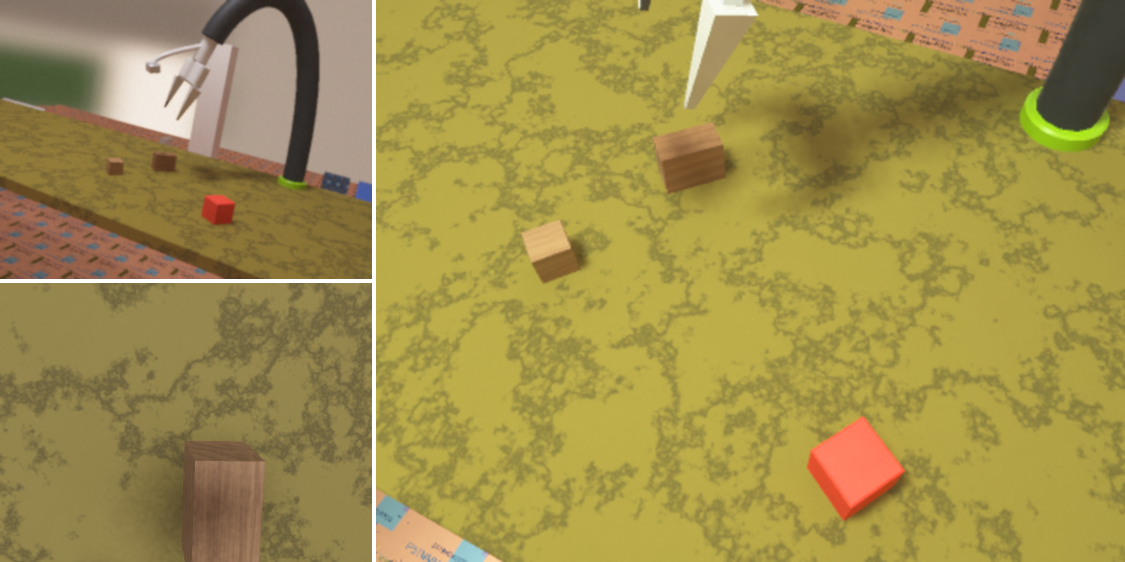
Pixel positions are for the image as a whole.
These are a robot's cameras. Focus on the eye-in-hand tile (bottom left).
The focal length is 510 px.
depth reading for the block at (221, 511) (centimetres) = 24.5
est. distance pixel (246, 331) to the block at (221, 511) (centimetres) = 10.3
camera depth of pixel (9, 439) (centimetres) = 27.9
